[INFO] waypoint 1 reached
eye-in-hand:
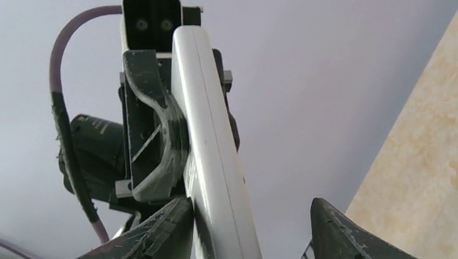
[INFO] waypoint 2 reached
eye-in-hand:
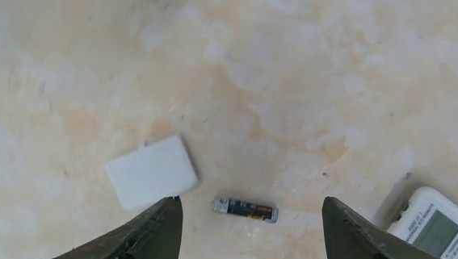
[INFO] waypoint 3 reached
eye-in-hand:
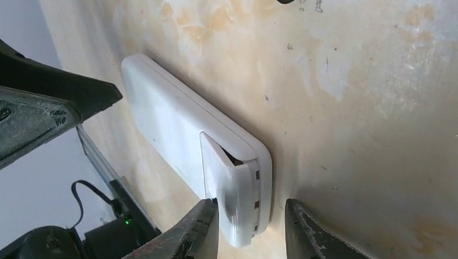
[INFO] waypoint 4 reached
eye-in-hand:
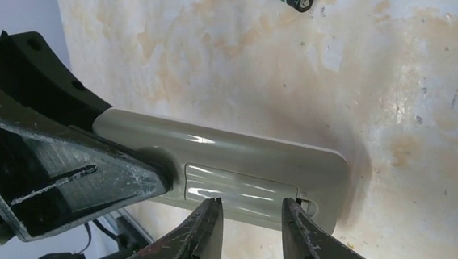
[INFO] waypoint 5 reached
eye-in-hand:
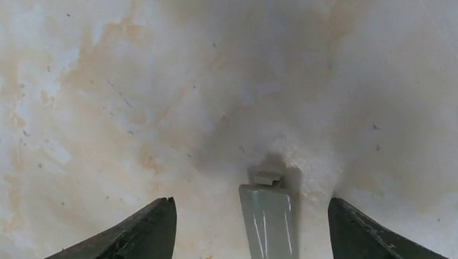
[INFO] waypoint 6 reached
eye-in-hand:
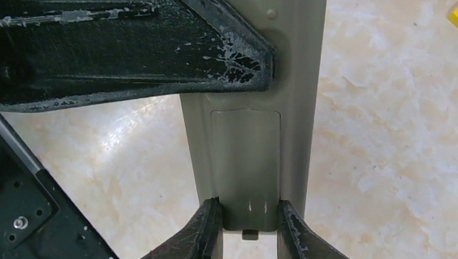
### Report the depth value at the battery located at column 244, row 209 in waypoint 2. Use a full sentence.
The depth of the battery located at column 244, row 209 in waypoint 2 is 0.219 m.

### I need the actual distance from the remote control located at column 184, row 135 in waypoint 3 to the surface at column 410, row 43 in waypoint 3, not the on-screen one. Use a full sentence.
The distance from the remote control located at column 184, row 135 in waypoint 3 to the surface at column 410, row 43 in waypoint 3 is 0.118 m.

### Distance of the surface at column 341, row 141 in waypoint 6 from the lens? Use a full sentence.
The surface at column 341, row 141 in waypoint 6 lies at roughly 0.352 m from the camera.

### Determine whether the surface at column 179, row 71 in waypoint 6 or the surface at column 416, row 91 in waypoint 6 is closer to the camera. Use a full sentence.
Of the surface at column 179, row 71 in waypoint 6 and the surface at column 416, row 91 in waypoint 6, the lower depth value goes to the surface at column 179, row 71 in waypoint 6.

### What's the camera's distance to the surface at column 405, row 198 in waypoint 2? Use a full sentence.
Seen from the camera, the surface at column 405, row 198 in waypoint 2 lies at a depth of 0.231 m.

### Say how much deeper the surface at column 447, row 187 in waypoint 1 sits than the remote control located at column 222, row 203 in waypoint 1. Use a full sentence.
The surface at column 447, row 187 in waypoint 1 sits deeper in the scene than the remote control located at column 222, row 203 in waypoint 1, by 0.320 m.

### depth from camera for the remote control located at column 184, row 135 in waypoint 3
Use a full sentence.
The remote control located at column 184, row 135 in waypoint 3 appears at a camera distance of 0.177 m.

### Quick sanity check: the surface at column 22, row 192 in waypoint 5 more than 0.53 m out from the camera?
no

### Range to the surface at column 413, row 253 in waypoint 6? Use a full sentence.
Looking through the camera, the surface at column 413, row 253 in waypoint 6 is about 0.327 m away.

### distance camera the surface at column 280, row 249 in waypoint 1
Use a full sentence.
The distance from the camera to the surface at column 280, row 249 in waypoint 1 is 0.750 m.

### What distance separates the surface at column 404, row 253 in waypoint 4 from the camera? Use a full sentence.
The surface at column 404, row 253 in waypoint 4 lies at roughly 0.149 m from the camera.

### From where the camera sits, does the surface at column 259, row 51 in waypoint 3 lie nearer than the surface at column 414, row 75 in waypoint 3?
no

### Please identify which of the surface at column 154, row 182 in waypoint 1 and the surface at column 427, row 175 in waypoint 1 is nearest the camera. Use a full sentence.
Of the surface at column 154, row 182 in waypoint 1 and the surface at column 427, row 175 in waypoint 1, nearest the camera position is the surface at column 154, row 182 in waypoint 1.

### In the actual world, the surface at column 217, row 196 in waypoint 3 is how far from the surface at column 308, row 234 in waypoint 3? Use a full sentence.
The Euclidean distance from the surface at column 217, row 196 in waypoint 3 to the surface at column 308, row 234 in waypoint 3 measures 0.069 m.

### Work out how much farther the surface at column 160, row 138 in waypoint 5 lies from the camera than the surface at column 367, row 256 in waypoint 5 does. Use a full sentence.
The distance from the camera to the surface at column 160, row 138 in waypoint 5 minus the distance to the surface at column 367, row 256 in waypoint 5 comes out to 0.071 m.

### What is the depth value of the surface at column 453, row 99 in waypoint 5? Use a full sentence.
The distance between the lens and the surface at column 453, row 99 in waypoint 5 is 0.113 m.

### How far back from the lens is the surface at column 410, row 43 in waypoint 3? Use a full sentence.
The estimated depth of the surface at column 410, row 43 in waypoint 3 from the camera is 0.081 m.

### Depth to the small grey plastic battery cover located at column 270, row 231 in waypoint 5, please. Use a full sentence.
The scene depth at the small grey plastic battery cover located at column 270, row 231 in waypoint 5 is 0.157 m.

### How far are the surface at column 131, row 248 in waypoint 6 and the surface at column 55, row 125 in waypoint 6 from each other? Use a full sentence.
The straight-line distance between the surface at column 131, row 248 in waypoint 6 and the surface at column 55, row 125 in waypoint 6 is 0.160 m.

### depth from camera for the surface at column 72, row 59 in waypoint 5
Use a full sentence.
The scene depth at the surface at column 72, row 59 in waypoint 5 is 0.164 m.

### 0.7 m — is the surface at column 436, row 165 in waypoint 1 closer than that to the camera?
yes

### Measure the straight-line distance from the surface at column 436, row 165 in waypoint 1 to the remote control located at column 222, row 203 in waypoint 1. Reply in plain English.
Straight-line distance, the surface at column 436, row 165 in waypoint 1 to the remote control located at column 222, row 203 in waypoint 1: 0.472 m.

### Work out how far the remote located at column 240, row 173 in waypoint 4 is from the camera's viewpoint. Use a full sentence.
From the lens, the remote located at column 240, row 173 in waypoint 4 is about 0.165 m away.

